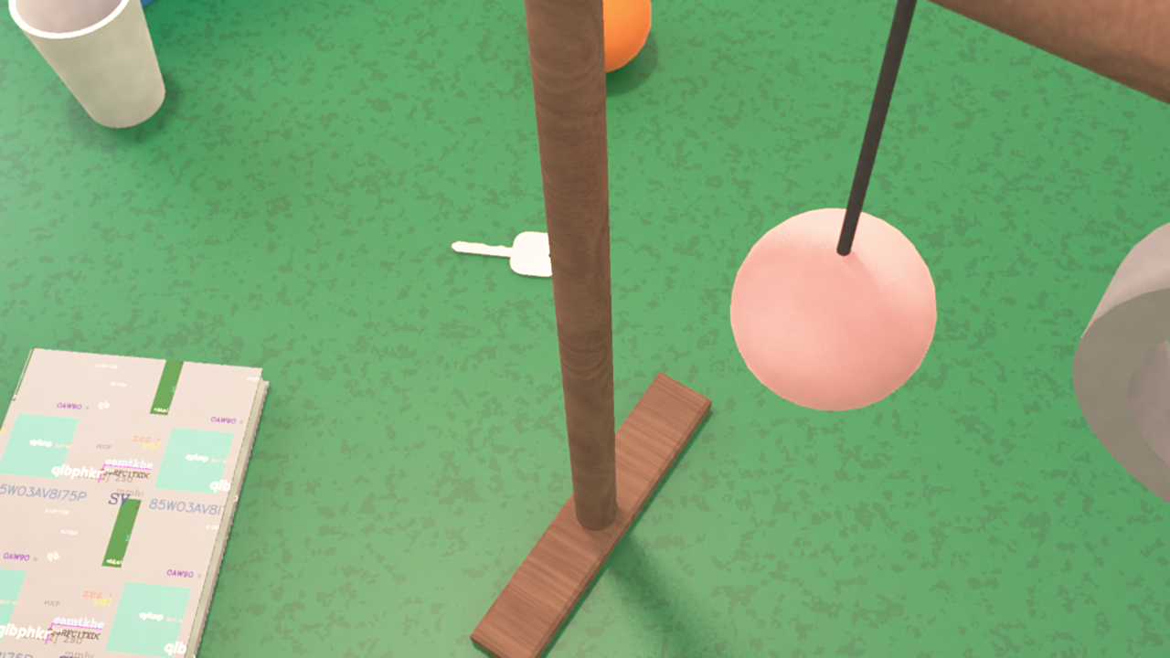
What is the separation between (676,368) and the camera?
25.75 inches

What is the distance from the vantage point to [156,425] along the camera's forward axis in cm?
63.0

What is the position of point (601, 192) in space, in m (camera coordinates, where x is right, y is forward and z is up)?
(0.005, 0.377, 0.040)

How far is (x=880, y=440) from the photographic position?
631 millimetres

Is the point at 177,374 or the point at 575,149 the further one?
the point at 177,374

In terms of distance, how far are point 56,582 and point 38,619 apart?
0.058 ft

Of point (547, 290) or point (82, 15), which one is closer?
point (547, 290)

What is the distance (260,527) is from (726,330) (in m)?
0.251

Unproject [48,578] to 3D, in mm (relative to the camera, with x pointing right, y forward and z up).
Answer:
(-246, 593, -114)

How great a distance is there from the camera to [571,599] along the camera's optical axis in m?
0.584

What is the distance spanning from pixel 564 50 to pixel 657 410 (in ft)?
1.086

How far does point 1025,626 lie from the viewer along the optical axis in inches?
22.92

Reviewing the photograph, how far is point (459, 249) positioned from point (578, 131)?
1.153ft

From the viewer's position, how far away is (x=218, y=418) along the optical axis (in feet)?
2.071

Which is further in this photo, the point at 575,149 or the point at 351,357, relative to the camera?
the point at 351,357

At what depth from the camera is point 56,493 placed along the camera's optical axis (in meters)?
0.614

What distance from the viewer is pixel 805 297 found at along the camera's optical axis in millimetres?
327
